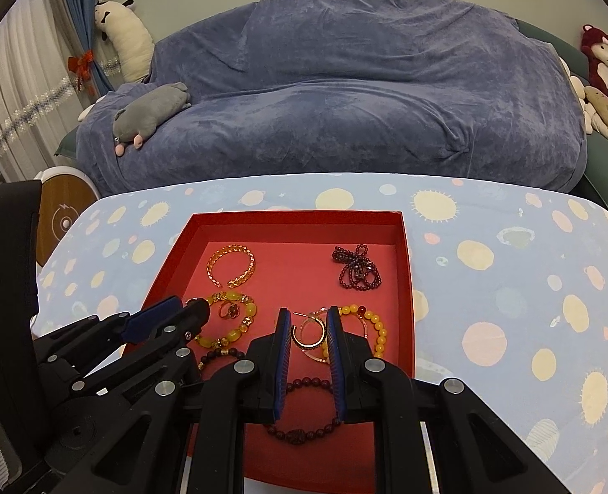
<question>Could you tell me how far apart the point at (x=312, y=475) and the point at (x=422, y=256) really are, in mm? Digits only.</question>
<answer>236</answer>
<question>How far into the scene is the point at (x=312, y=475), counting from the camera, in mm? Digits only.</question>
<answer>139</answer>
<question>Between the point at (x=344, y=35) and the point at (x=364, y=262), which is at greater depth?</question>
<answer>point at (x=344, y=35)</answer>
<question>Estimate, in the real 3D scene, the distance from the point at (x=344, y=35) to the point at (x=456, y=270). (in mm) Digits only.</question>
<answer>1101</answer>
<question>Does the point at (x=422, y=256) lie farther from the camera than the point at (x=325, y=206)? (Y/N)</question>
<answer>N</answer>
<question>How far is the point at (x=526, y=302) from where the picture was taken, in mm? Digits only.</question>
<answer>195</answer>
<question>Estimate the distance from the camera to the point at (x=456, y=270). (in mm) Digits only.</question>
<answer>240</answer>
